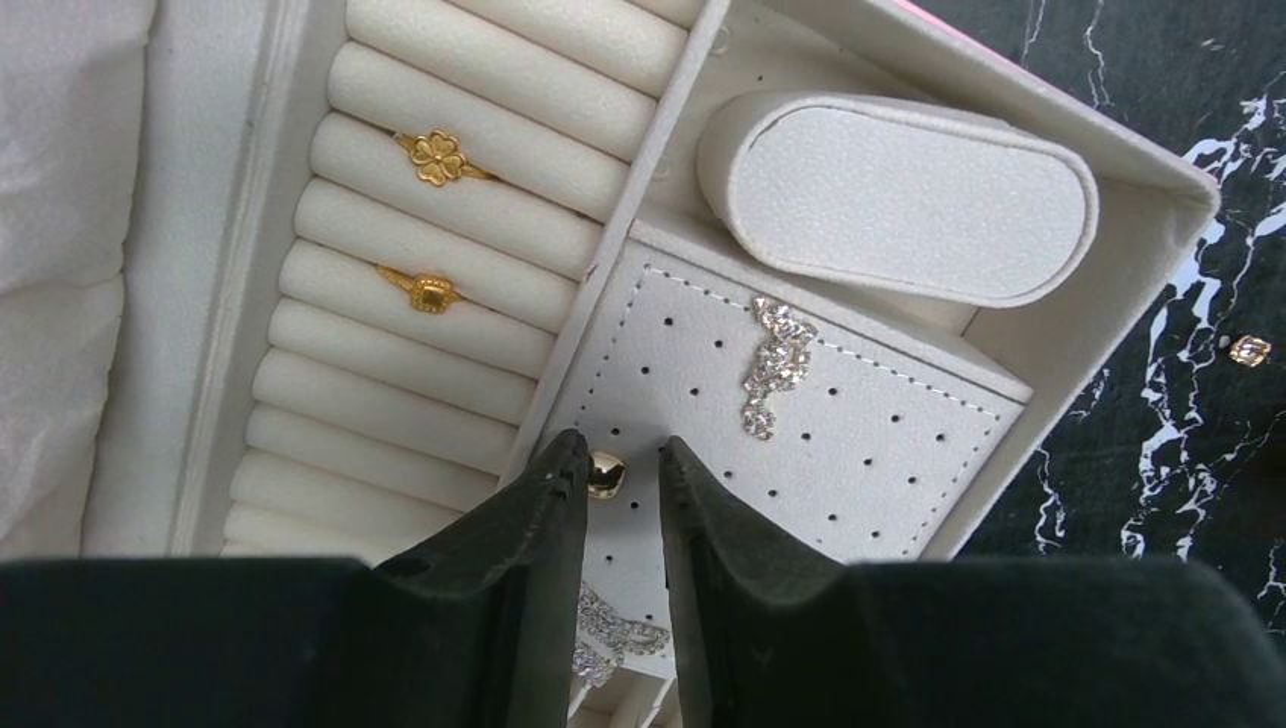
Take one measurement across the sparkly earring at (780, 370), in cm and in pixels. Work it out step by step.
Physical size ≈ 1.2 cm
Edge pixels: (750, 367), (807, 374)
Apparent size = √((807 - 750)² + (374 - 367)²) = 57 px
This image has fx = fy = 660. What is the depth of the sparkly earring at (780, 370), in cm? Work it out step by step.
Depth = focal length · physical size / apparent size = 660 · 1.2 / 57 = 13.9 cm
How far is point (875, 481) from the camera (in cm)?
15.3
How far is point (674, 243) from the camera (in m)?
0.129
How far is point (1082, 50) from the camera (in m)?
0.188
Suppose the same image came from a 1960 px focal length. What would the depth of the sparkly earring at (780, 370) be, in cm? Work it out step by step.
Depth = focal length · physical size / apparent size = 1960 · 1.2 / 57 = 41.3 cm
